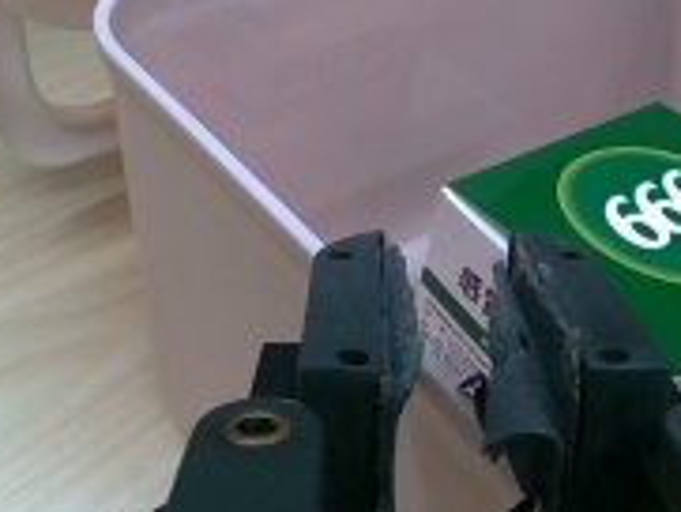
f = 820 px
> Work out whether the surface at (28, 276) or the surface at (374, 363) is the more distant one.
The surface at (28, 276)
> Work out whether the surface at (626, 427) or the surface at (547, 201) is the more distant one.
The surface at (547, 201)
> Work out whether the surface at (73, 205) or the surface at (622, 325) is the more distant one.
The surface at (73, 205)
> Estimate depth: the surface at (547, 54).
27.2 cm
